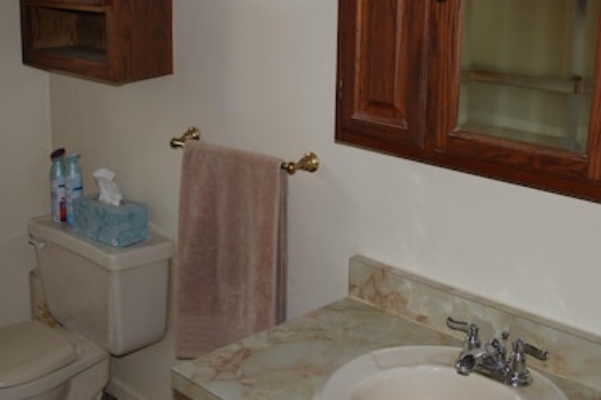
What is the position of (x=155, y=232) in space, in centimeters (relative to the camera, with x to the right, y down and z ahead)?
(-46, 10, 272)

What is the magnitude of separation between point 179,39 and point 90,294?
33.0 inches

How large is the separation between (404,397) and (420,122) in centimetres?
55

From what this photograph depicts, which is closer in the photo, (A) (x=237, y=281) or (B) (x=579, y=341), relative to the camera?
(B) (x=579, y=341)

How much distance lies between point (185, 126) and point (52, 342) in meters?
0.79

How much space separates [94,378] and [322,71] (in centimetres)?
135

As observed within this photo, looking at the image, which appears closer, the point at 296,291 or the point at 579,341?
the point at 579,341

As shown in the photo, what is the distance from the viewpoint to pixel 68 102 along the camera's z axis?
2.94m

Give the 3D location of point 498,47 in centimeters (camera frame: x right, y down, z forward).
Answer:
(36, -28, 162)

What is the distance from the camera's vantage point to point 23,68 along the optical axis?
2911 mm

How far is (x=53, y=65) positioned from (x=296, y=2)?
2.94 feet

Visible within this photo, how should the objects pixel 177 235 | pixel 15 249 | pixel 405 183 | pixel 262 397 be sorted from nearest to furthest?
1. pixel 262 397
2. pixel 405 183
3. pixel 177 235
4. pixel 15 249

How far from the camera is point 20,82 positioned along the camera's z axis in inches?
115

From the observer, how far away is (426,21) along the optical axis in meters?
1.66

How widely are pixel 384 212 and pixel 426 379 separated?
411mm

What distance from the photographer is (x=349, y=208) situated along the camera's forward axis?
6.93 ft

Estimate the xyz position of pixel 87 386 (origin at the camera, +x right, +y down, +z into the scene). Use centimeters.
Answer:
(-68, 60, 280)

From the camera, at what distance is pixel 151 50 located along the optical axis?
2.41 metres

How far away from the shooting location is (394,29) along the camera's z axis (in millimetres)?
1728

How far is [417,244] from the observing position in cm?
199

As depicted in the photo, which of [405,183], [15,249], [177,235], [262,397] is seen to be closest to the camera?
[262,397]

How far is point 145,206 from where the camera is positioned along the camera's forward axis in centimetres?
270

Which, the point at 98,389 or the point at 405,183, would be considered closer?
the point at 405,183
